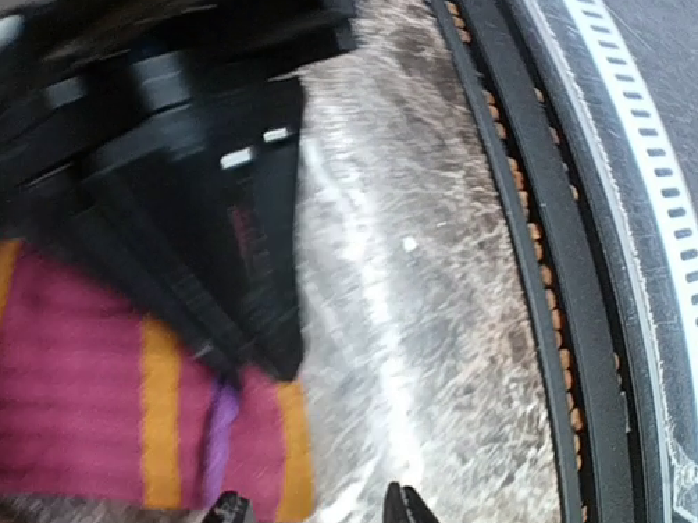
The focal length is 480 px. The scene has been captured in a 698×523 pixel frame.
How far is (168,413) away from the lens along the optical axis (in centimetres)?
12.3

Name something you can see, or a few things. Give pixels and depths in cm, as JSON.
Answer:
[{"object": "slotted rail", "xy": [680, 264], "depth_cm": 19.4}]

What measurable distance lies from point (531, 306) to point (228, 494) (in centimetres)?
12.9

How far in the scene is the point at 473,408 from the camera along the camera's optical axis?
6.14 inches

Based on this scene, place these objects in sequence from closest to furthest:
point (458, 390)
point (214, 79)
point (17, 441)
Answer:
point (214, 79)
point (17, 441)
point (458, 390)

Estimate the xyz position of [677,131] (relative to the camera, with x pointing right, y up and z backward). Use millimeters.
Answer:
(187, 72, -220)

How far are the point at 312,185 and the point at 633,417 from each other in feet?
0.545

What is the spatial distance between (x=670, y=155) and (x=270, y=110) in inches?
8.71

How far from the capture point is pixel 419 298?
161mm

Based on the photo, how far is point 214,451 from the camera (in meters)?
0.119

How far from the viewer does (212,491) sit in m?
0.117

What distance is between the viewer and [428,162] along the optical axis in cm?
17.5

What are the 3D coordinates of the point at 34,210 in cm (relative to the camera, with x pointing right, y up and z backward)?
(-6.4, 1.0, -8.2)

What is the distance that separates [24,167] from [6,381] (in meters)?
0.079

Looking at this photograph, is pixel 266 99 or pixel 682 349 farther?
pixel 682 349

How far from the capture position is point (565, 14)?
0.717ft

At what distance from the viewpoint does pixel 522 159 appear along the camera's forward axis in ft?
0.615
